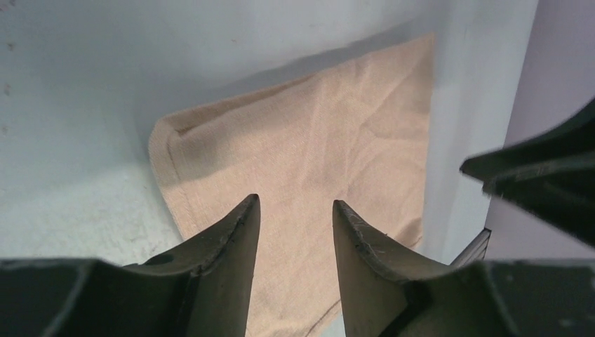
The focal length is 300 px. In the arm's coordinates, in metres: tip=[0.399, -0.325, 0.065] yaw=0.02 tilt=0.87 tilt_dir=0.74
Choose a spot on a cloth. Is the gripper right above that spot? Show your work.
Cloth: pixel (311, 142)
Going straight down, the gripper lands at: (239, 176)
Error right in the image ≈ 0.058 m
Error up in the image ≈ 0.012 m
Image right, in the arm's axes = (cos(yaw), sin(yaw)) = (cos(0.02), sin(0.02)) = (1.000, 0.020)
Image up, in the arm's axes = (-sin(yaw), cos(yaw)) = (-0.020, 1.000)
Move = error right × image right + error up × image up = 0.058 × (1.000, 0.020) + 0.012 × (-0.020, 1.000) = (0.058, 0.013) m
Goal = tip + move = (0.399, -0.325) + (0.058, 0.013) = (0.457, -0.312) m
Distance to move = √(0.058² + 0.013²) = 0.059 m
Lined up (within 0.02 m)? 0.059 ≥ 0.02, so no
